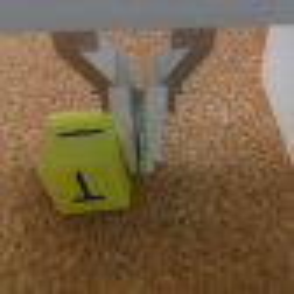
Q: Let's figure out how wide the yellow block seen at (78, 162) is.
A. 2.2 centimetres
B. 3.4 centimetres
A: B
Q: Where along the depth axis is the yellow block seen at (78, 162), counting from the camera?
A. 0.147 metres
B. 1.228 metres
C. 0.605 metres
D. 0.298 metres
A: A
